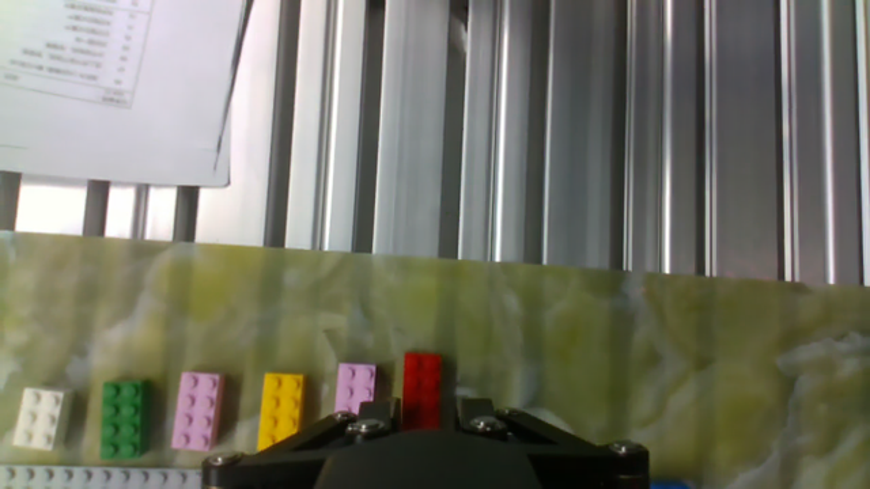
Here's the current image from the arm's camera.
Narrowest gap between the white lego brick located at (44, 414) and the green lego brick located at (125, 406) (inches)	0.6
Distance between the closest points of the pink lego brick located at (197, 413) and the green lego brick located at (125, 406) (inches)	0.5
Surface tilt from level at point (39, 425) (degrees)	4
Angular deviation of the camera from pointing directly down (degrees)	7
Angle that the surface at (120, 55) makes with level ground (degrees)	2
